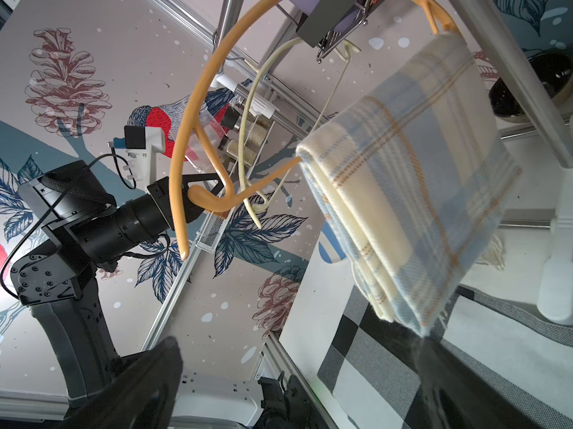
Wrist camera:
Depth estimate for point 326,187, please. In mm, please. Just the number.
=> 198
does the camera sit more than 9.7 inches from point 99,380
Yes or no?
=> Yes.
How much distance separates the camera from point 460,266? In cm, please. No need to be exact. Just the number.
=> 24
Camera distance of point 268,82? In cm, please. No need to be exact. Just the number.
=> 78
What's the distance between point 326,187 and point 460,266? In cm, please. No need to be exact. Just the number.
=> 16
